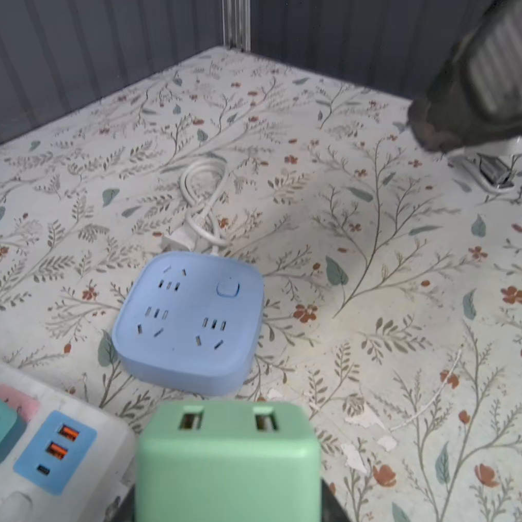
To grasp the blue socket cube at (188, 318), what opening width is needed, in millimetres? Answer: 99 millimetres
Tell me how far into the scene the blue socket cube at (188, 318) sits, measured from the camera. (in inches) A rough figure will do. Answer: 9 inches
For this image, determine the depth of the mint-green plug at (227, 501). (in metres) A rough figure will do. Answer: 0.07 metres
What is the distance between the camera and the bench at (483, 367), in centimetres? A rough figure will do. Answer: 24 centimetres
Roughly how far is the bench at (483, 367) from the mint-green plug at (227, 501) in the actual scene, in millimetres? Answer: 242 millimetres
